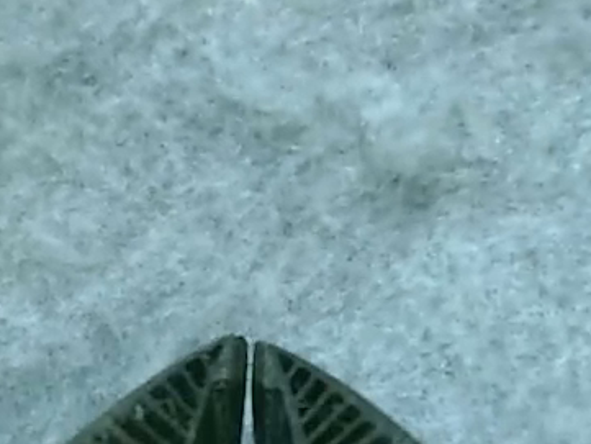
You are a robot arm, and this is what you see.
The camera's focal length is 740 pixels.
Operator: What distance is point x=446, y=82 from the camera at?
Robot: 6.0 inches
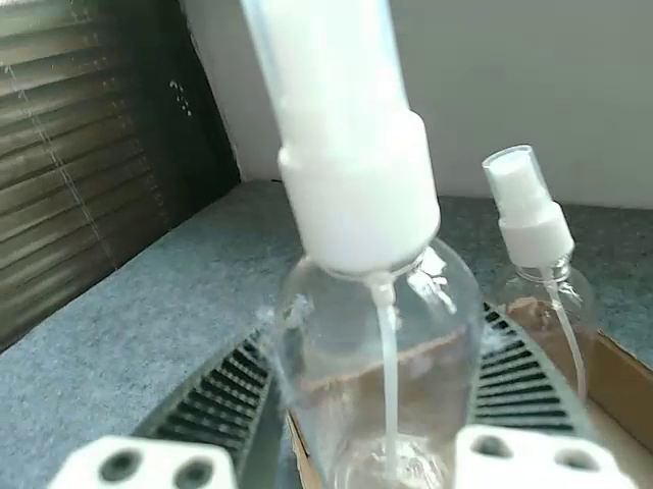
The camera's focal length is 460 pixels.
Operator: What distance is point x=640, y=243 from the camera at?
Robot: 13.1 inches
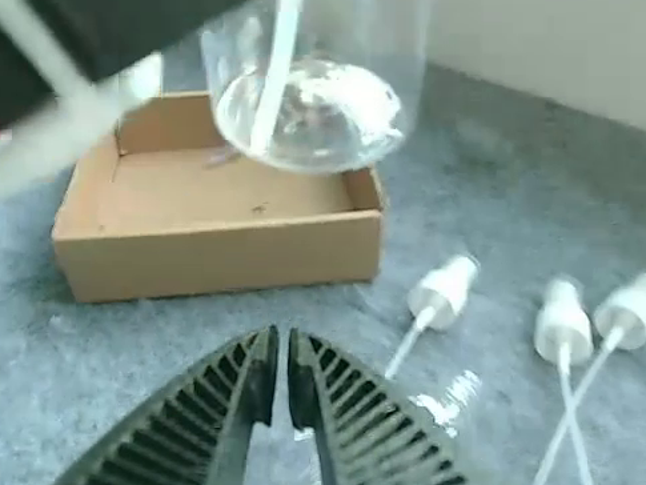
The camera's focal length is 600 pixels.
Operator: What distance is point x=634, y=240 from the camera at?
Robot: 13.4 inches
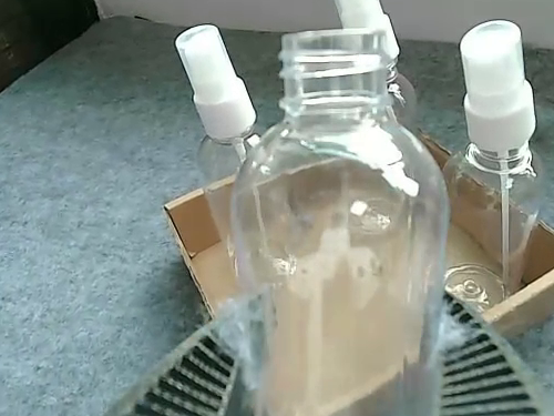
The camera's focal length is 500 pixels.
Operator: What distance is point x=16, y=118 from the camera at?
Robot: 18.2 inches
